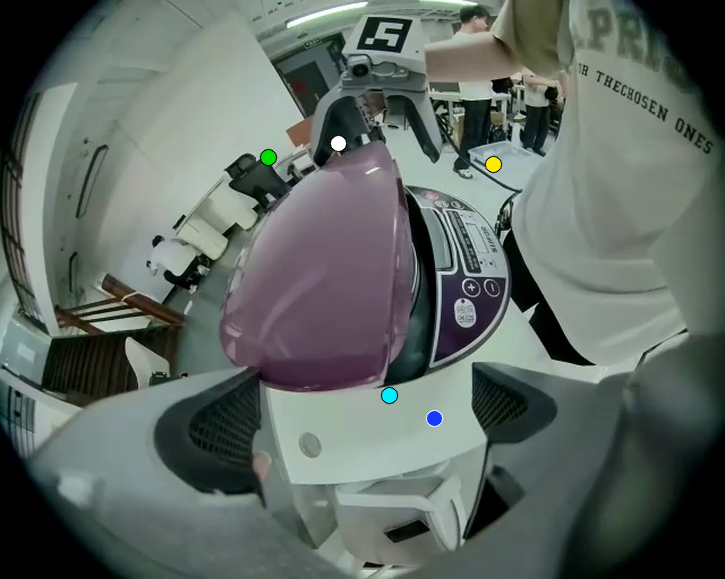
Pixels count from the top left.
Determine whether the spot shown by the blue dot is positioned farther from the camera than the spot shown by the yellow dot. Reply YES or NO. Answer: NO
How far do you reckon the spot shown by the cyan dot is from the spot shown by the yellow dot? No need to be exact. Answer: 99 inches
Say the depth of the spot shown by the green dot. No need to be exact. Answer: 70 inches
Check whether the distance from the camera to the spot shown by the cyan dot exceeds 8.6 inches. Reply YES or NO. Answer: YES
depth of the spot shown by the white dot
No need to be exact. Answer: 7 inches
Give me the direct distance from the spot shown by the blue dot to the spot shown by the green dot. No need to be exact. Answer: 111 inches
